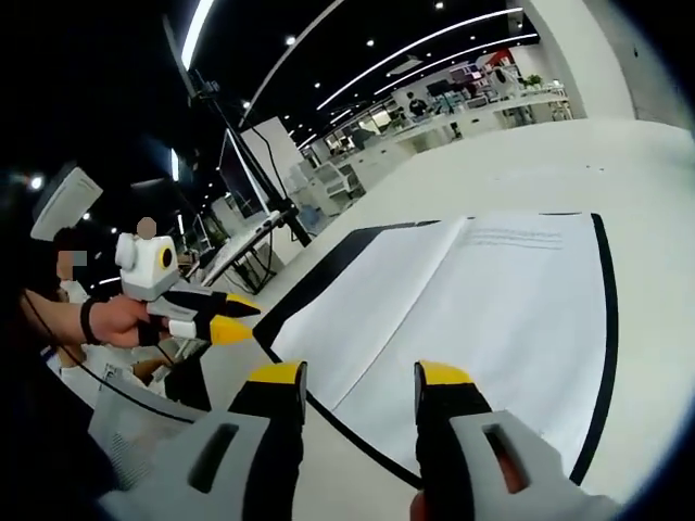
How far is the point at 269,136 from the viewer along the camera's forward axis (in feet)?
13.055

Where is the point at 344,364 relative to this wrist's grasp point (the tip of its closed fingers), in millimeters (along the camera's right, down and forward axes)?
(-15, 36, 87)

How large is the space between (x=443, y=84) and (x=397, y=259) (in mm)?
5716

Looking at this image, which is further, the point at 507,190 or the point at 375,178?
the point at 375,178

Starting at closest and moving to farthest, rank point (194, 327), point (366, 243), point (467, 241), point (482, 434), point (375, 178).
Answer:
point (482, 434)
point (194, 327)
point (467, 241)
point (366, 243)
point (375, 178)

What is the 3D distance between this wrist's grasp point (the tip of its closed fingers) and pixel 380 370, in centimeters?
6.7

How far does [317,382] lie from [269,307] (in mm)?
266

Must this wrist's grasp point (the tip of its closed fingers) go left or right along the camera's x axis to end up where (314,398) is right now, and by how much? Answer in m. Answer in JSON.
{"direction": "left", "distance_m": 0.045}

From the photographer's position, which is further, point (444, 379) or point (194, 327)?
point (194, 327)

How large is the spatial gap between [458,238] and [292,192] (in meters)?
4.249

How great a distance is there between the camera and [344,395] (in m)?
0.180

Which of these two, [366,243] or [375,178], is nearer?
[366,243]

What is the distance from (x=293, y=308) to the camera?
37.9 centimetres

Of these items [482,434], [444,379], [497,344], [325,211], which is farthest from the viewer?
[325,211]

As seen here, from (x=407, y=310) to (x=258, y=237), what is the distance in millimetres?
404

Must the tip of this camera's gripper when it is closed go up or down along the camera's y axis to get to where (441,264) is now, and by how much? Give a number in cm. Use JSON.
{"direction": "up", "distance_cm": 6.3}

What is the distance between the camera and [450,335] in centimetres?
17.4

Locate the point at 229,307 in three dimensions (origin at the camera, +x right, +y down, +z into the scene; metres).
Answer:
(-0.159, 0.053, 0.256)

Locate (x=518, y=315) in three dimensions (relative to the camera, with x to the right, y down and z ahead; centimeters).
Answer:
(13.1, 4.0, 14.9)

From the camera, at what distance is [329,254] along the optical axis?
494 mm

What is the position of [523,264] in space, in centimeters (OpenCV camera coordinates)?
(16.6, -0.1, 18.3)

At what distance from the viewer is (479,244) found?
0.243 meters

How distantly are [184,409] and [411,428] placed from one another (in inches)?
12.82

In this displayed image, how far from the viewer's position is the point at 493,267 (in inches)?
8.06

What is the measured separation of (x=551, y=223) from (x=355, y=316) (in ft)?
0.880

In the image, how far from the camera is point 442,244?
0.942ft

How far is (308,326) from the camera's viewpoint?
0.300 metres
